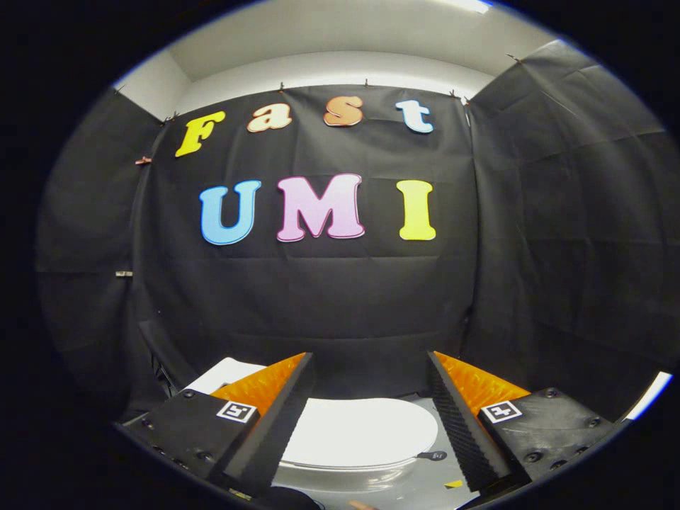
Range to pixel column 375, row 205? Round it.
Approximately 92 cm
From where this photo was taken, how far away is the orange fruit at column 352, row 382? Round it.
Can't see any orange fruit
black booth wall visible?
Yep
